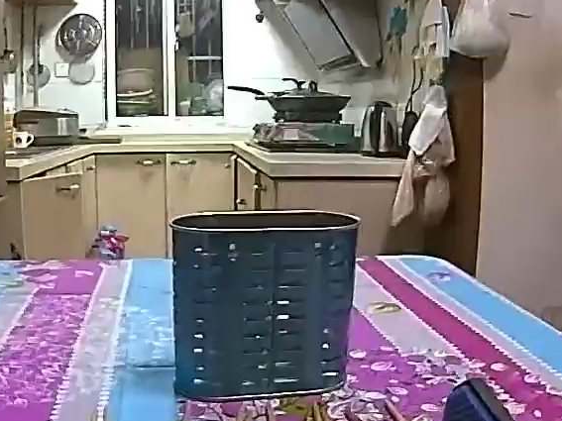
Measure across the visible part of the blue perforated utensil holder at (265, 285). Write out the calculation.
Physical size ~ 14.1 cm
Edges: (173, 307), (351, 303)
Size in the image = sqrt((351 - 173)**2 + (307 - 303)**2) = 178 px
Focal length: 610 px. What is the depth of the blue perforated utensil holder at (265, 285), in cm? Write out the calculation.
Distance from the camera = focal length * physical size / size in the image = 610 * 14.1 / 178 = 48.3 cm
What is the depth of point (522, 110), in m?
1.598
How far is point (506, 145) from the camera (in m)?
1.608
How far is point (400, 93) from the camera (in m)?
2.219
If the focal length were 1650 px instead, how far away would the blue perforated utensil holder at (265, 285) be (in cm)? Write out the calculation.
Distance from the camera = focal length * physical size / size in the image = 1650 * 14.1 / 178 = 130.7 cm
